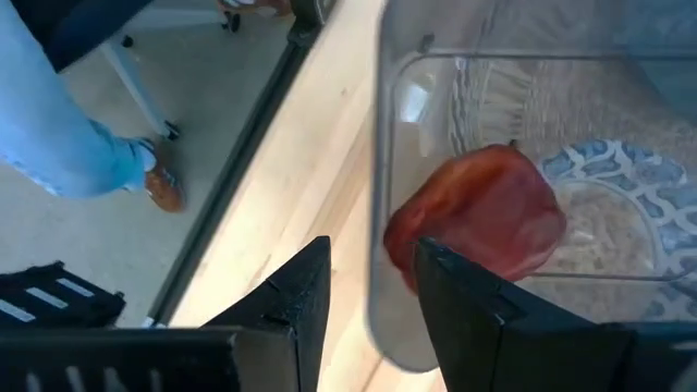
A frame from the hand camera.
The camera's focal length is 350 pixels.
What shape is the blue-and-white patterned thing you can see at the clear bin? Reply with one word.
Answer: Round
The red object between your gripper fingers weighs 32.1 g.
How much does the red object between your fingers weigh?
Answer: 32.1 g
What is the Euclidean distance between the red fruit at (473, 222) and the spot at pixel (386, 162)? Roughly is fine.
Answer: 17 centimeters
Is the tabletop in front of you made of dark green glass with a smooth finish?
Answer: No, it's pale wood.
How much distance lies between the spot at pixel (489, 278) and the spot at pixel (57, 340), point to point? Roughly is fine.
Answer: 7 centimeters
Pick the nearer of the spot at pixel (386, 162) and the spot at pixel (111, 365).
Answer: the spot at pixel (111, 365)
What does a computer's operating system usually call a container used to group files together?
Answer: A folder, or directory
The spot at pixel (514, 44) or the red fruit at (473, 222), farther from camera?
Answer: the spot at pixel (514, 44)
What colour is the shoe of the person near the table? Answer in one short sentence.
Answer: The shoe is brown.
